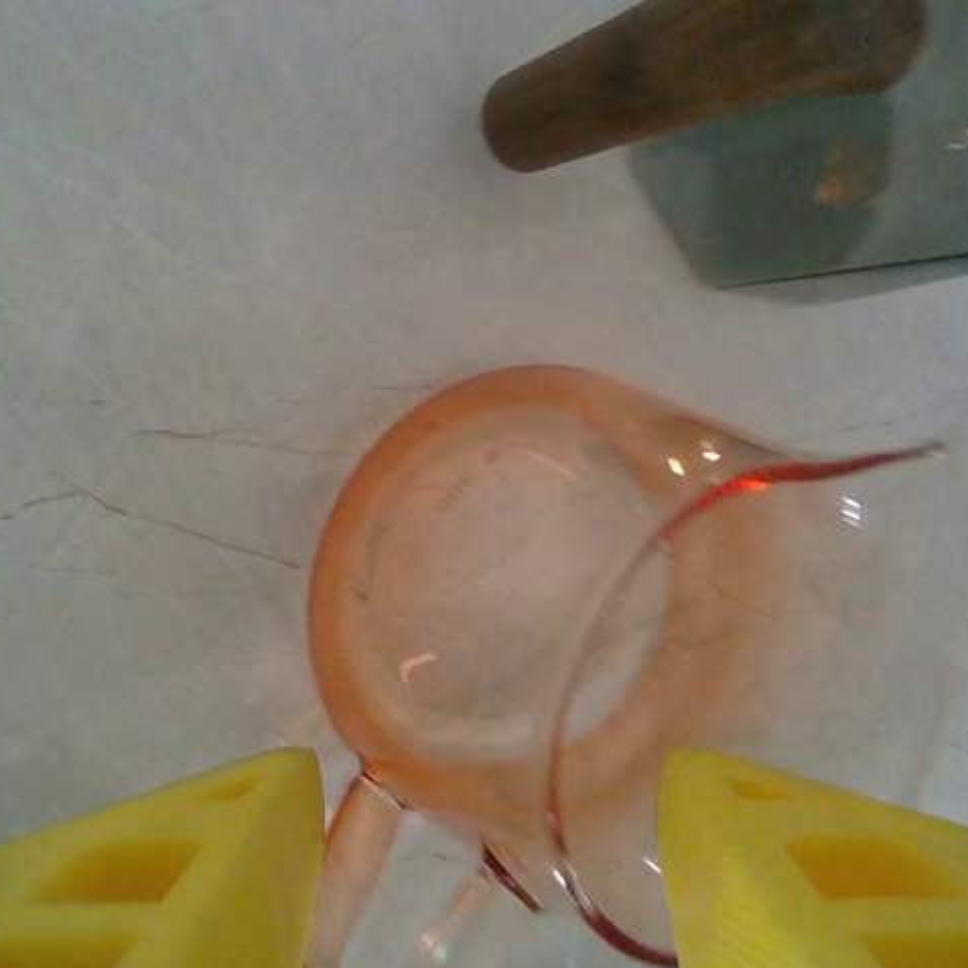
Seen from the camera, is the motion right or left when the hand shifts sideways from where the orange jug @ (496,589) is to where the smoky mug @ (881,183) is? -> right
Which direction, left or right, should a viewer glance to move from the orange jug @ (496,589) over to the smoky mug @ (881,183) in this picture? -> right
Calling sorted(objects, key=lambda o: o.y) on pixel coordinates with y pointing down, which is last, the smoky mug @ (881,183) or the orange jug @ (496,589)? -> the orange jug
